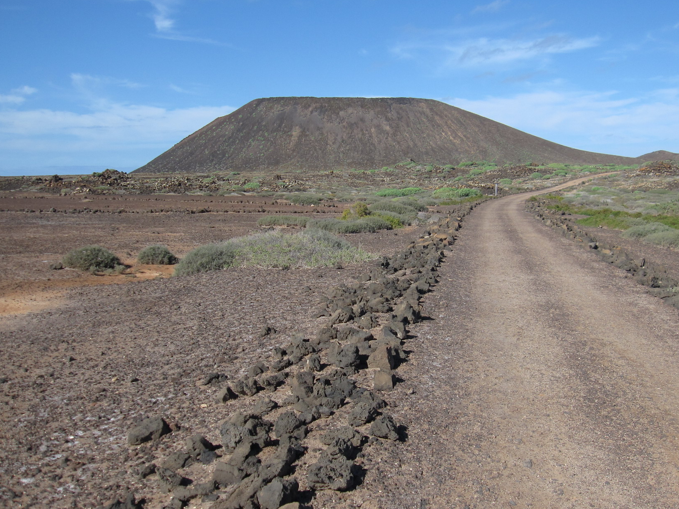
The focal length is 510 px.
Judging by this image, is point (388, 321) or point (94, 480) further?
point (388, 321)

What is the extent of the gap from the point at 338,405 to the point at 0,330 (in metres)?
6.11

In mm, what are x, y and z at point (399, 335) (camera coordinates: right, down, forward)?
(831, 1113, 6910)

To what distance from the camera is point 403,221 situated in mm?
25690

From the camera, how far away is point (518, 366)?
5954 mm

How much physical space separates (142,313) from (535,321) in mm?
6599

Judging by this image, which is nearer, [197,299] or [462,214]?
[197,299]

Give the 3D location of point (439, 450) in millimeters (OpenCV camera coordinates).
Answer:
(830, 1622, 4127)

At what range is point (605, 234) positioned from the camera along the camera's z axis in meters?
21.2

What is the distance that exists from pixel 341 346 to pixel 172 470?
3028mm

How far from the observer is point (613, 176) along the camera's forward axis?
2470 inches

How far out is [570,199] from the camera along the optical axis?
42943 mm

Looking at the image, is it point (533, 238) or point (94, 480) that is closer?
point (94, 480)

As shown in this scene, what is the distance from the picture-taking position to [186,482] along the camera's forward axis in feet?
12.2

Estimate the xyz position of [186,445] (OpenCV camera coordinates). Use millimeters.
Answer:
(-1278, 1597, 4252)

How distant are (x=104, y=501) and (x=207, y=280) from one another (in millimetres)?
8159

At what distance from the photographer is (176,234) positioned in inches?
883

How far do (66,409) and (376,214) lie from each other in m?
21.2

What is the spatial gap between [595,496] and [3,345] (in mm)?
7478

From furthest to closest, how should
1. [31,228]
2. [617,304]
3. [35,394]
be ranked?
[31,228], [617,304], [35,394]

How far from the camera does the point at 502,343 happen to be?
6837mm

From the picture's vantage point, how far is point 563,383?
5.45m

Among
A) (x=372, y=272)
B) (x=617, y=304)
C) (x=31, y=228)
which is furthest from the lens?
(x=31, y=228)
